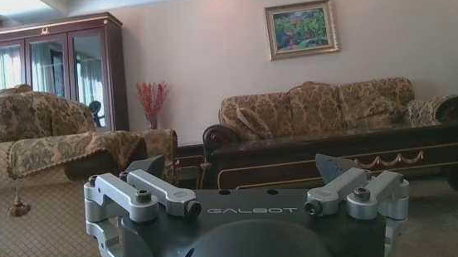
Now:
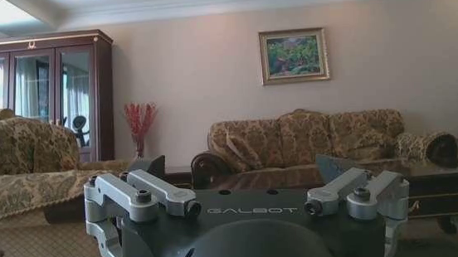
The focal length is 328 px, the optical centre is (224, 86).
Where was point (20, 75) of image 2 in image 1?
[35, 60]
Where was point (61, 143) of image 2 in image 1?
[78, 116]
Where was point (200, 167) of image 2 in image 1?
[212, 139]
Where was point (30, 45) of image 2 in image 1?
[43, 30]
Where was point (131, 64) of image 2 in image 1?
[141, 45]
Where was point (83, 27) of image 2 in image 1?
[93, 11]
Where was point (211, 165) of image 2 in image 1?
[223, 136]
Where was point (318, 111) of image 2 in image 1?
[327, 83]
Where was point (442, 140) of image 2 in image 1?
[452, 103]
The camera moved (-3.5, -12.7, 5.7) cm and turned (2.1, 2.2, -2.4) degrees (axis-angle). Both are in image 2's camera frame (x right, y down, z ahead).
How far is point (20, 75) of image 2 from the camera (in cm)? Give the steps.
Match in image 1: (35, 60)
Lens distortion: small
Without the rotation = (35, 60) rotated by (-2.1, -2.2, 2.4) degrees = (19, 63)
Disparity in y = 63 - 75 = -12 px
Pixels from centre = 63 - 86 = -23 px
Depth = (focal length * move down - pixels from centre * move ahead) / disparity = (328 * (-12.7) - (-23) * 5.7) / (-12) = (-4165.6 - (-131.1)) / (-12) = -4034.5 / (-12) = 336.2 cm
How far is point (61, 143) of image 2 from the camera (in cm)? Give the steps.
Match in image 1: (78, 116)
Lens distortion: small
Without the rotation = (78, 116) rotated by (-2.1, -2.2, 2.4) degrees = (61, 122)
Disparity in y = 122 - 143 = -21 px
Pixels from centre = 122 - 86 = 36 px
Depth = (focal length * move down - pixels from centre * move ahead) / disparity = (328 * (-12.7) - 36 * 5.7) / (-21) = (-4165.6 - 205.2) / (-21) = -4370.8 / (-21) = 208.1 cm
